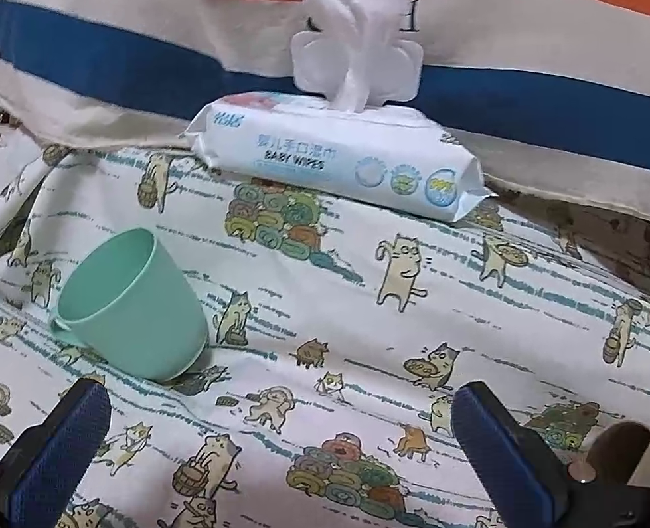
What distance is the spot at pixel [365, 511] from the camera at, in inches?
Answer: 8.2 in
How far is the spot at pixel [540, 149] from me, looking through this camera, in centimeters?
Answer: 31.5 cm
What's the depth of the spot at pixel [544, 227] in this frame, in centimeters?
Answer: 36.4 cm
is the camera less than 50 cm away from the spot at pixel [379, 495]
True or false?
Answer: True
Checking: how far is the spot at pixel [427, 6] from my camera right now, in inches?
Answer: 11.7 in
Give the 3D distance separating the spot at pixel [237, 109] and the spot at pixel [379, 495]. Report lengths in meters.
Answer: 0.270 m
